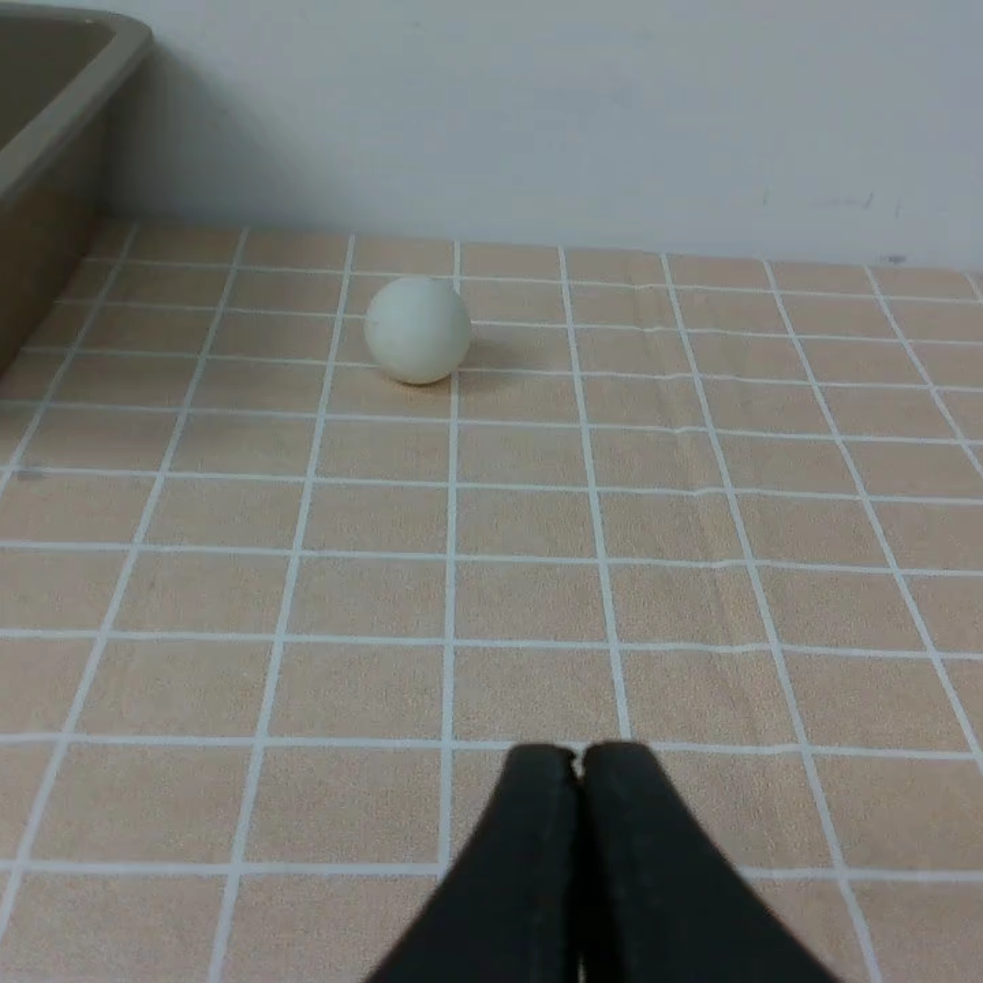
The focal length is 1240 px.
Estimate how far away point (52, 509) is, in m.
0.394
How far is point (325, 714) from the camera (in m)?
0.332
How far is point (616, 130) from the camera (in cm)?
55.5
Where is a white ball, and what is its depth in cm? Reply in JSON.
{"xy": [418, 316], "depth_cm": 45.0}
